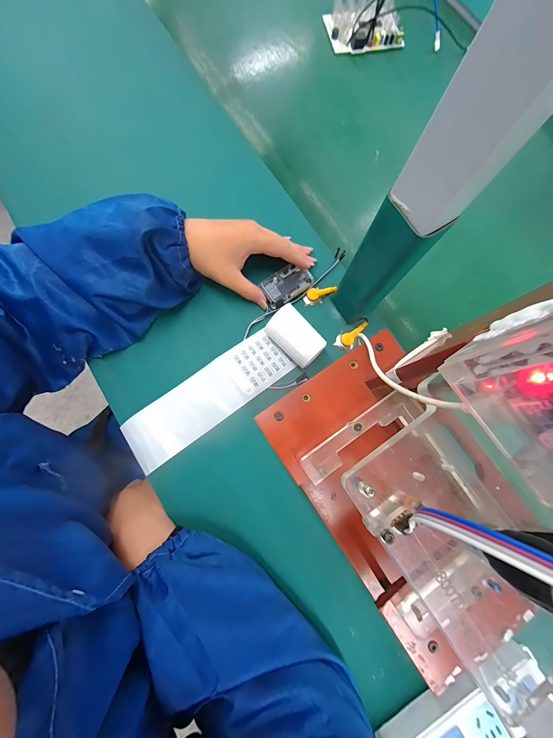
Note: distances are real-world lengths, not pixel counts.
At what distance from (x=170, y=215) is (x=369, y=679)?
0.520 m

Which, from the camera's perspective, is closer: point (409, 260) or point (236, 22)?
point (409, 260)

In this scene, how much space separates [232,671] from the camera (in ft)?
0.712

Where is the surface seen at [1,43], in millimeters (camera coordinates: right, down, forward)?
(-616, -728, 626)

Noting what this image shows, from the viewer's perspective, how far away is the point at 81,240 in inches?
10.70

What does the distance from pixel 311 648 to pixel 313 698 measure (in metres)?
0.032

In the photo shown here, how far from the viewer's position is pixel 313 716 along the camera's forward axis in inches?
8.30

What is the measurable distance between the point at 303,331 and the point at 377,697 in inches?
15.11

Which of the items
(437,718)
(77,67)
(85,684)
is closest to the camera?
(85,684)

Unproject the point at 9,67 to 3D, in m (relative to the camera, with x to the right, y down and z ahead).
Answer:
(-0.643, -0.726, 0.674)

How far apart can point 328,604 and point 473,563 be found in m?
0.174

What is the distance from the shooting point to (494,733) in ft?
0.845

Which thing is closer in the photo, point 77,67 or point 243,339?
point 243,339

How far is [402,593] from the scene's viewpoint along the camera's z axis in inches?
8.57

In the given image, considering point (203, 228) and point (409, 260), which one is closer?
point (409, 260)

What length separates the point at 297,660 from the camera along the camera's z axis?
9.25 inches

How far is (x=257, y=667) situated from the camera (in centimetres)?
22.3

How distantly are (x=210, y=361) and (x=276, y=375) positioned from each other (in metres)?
0.083

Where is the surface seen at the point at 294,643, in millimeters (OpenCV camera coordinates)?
(15, 239, 244)

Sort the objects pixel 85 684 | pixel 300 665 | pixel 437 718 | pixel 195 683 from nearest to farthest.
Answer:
pixel 85 684
pixel 195 683
pixel 300 665
pixel 437 718

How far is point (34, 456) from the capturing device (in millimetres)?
260

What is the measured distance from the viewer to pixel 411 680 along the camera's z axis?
11.61 inches

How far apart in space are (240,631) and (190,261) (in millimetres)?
359
